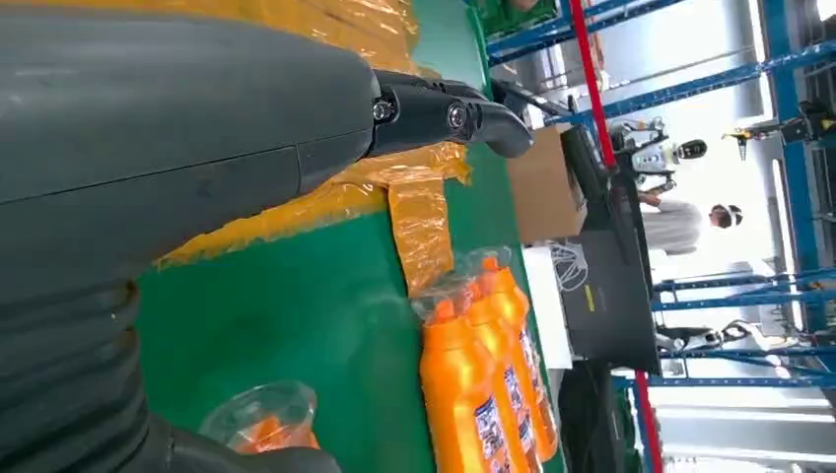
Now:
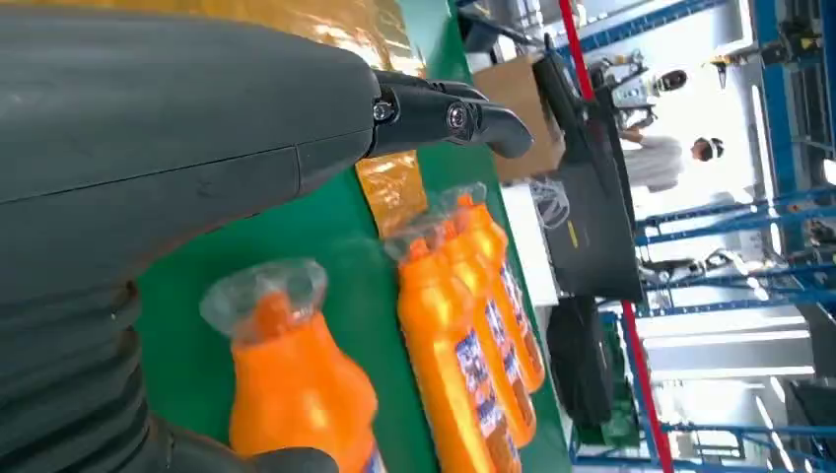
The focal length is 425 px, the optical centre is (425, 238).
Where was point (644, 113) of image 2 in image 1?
[663, 179]
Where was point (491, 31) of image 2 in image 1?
[522, 99]
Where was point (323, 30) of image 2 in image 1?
hidden
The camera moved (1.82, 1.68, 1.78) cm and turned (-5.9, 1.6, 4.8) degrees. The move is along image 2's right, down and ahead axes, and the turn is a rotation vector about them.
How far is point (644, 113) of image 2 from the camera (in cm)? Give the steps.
In image 1: (663, 179)
Lens distortion: small
With the camera's turn undone = (663, 179) rotated by (5.9, -1.6, -4.8) degrees = (645, 115)
Disparity in y = 115 - 113 = 2 px, too small to triangulate
Depth by eye ~ 320.6 cm
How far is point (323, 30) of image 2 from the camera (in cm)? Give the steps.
In image 1: hidden, so can't triangulate
Depth by eye ~ 40.7 cm
